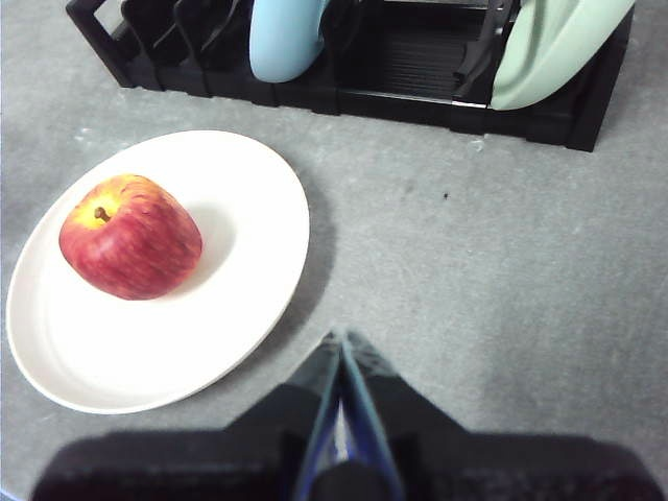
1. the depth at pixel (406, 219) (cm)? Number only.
30.6
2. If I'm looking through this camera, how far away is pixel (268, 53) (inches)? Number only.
11.3
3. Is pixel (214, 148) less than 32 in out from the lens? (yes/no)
yes
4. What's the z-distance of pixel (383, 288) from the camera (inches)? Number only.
11.2
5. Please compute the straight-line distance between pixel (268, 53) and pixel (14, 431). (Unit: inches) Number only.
10.9
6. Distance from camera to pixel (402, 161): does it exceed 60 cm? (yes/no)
no
